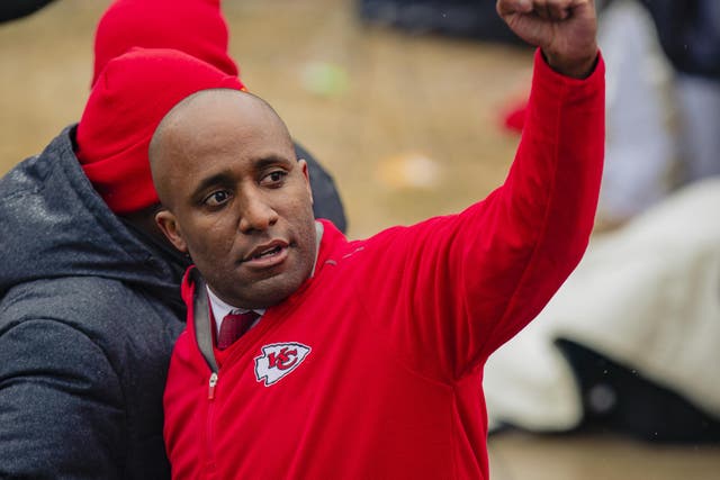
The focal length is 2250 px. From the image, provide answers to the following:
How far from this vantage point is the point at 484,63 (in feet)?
60.8

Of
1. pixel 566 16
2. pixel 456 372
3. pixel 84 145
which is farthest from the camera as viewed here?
pixel 84 145

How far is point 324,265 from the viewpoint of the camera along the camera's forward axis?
11.8ft

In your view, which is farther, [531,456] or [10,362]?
[531,456]

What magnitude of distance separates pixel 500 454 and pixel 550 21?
565 cm

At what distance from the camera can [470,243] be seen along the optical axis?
121 inches

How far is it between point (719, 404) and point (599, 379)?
54 centimetres

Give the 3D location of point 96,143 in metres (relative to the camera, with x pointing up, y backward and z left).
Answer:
(0.19, -4.44, 0.52)

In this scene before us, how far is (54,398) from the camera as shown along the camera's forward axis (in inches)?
147

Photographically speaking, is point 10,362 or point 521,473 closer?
point 10,362

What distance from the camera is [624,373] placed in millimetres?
8289

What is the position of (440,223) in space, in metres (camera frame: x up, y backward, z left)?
(0.02, -3.26, -0.12)

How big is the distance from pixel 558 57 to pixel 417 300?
1.77ft

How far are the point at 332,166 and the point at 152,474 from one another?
9863 mm

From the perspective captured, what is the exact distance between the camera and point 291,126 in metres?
15.2

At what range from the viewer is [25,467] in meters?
3.62

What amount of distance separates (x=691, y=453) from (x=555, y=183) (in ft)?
17.9

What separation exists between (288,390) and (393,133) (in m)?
11.9

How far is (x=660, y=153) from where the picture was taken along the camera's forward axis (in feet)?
40.5

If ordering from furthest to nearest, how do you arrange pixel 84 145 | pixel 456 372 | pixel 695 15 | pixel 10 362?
pixel 695 15, pixel 84 145, pixel 10 362, pixel 456 372

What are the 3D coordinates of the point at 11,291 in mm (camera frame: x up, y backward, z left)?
(-95, -4156, 642)

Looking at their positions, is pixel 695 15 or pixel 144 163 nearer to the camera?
pixel 144 163

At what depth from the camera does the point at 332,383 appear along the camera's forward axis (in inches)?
133
